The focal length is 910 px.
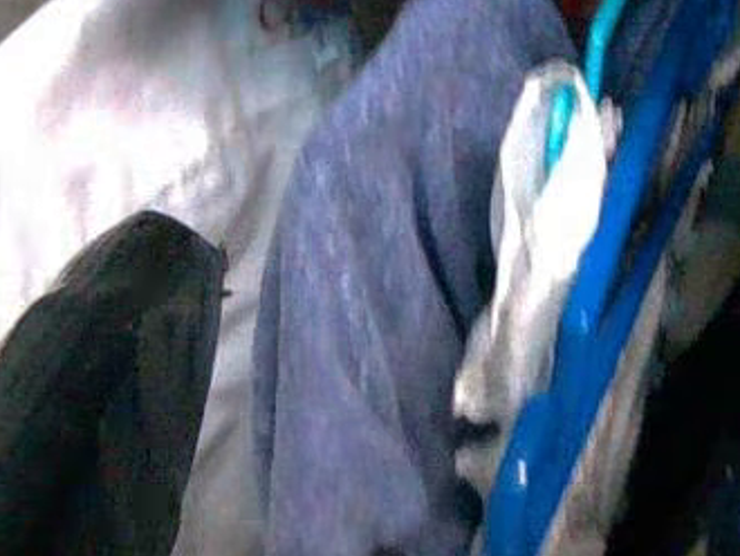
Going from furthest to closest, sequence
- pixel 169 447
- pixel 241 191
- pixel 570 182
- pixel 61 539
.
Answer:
pixel 241 191 → pixel 570 182 → pixel 169 447 → pixel 61 539

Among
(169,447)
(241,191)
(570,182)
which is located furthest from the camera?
(241,191)

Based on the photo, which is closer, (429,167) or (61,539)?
(61,539)

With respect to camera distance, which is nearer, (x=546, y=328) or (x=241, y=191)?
(x=546, y=328)

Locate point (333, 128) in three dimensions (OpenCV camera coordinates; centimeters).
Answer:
(-0.7, -2.9, 17.4)

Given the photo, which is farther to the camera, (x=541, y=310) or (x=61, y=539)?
(x=541, y=310)

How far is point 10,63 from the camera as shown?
8.52 inches

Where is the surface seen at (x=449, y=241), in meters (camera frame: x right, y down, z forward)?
(0.017, -0.008, 0.192)

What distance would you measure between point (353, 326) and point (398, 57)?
0.06 metres

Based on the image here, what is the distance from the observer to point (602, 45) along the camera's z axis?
0.19 m

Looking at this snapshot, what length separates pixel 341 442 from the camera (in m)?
0.19

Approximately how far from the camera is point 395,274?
0.18m

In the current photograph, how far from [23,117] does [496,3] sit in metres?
0.11

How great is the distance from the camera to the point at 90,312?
75 millimetres

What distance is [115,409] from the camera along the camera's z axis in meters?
0.07

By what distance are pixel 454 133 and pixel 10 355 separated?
133 mm

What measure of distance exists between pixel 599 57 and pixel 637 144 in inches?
0.91

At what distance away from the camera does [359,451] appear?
0.19 meters

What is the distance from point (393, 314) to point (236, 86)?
0.14 meters

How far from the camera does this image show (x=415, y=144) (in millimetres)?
186

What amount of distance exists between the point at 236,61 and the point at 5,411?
0.819 ft

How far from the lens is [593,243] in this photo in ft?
0.56

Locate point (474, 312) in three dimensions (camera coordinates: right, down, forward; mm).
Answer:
(23, 7, 198)
